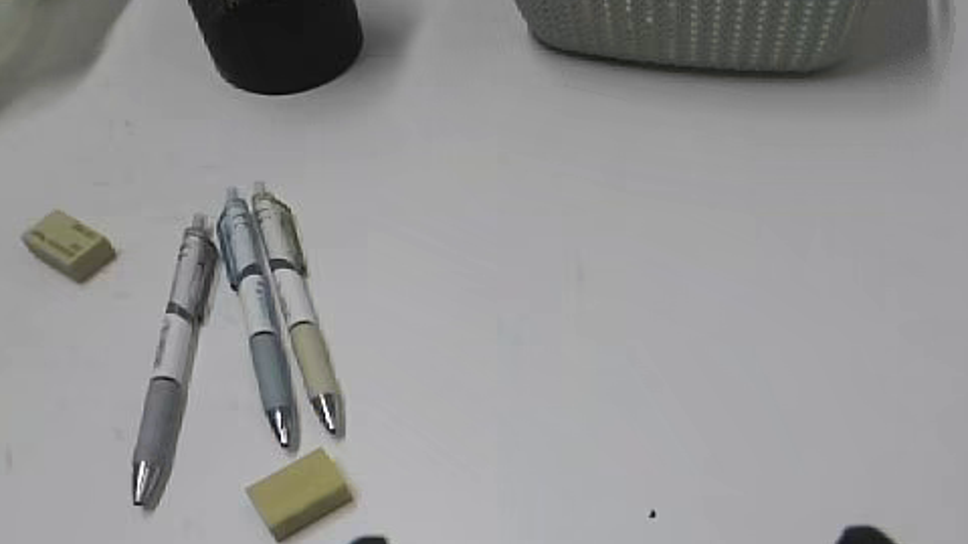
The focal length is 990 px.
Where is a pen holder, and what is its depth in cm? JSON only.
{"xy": [273, 19], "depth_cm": 44.9}
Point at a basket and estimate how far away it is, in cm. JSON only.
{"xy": [688, 7], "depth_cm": 45.0}
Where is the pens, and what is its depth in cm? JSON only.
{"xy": [259, 326], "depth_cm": 39.2}
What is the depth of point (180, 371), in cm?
38.5
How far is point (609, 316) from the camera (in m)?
0.400
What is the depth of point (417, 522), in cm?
35.0
